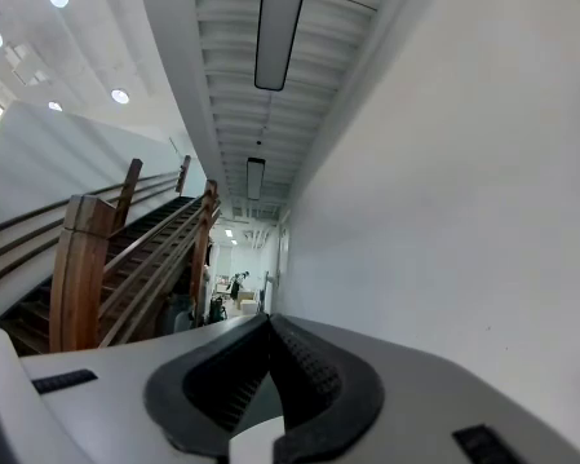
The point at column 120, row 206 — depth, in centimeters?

~265 cm

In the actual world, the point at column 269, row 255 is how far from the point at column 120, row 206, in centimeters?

~291 cm

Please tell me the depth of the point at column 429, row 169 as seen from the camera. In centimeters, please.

~56 cm

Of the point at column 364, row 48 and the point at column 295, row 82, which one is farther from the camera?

the point at column 295, row 82

